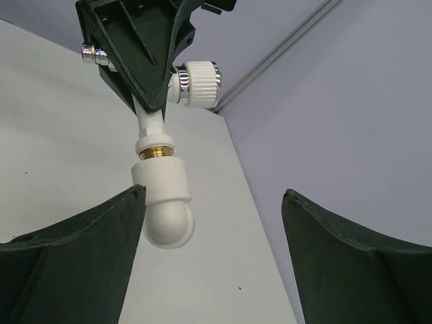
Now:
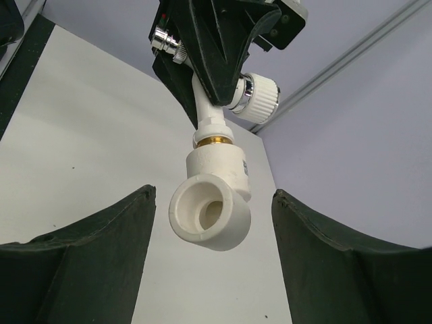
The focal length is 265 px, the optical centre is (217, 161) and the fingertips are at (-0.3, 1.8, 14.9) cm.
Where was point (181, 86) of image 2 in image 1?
[122, 90]
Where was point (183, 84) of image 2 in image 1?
[123, 88]
